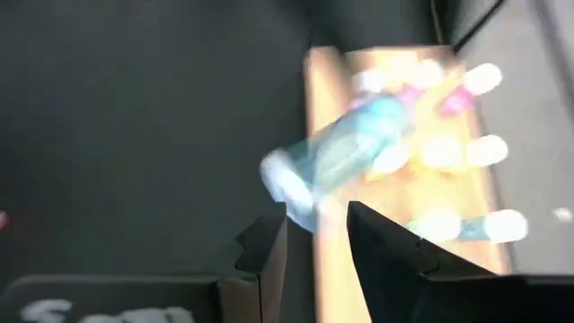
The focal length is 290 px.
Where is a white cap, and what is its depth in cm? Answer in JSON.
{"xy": [482, 77], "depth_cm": 29.8}
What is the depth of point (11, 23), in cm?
43.0
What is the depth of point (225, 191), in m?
0.364
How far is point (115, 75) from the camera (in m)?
0.409
